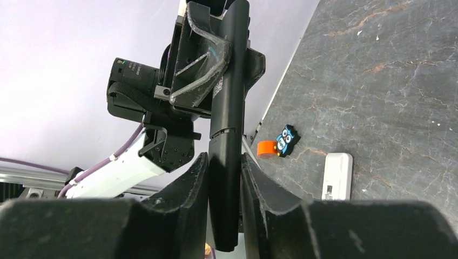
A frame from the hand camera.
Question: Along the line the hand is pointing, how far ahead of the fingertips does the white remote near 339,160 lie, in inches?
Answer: 4.9

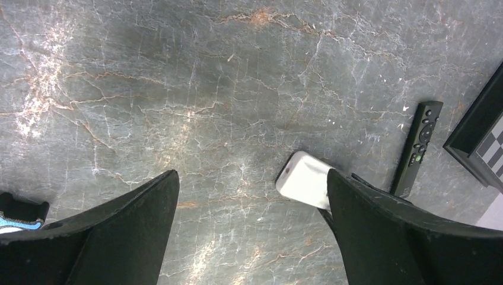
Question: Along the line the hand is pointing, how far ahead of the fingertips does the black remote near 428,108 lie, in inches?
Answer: 6.2

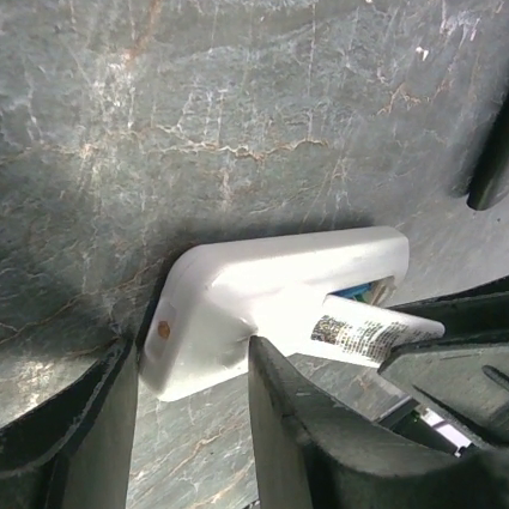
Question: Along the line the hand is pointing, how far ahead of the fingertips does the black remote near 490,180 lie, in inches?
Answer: 5.1

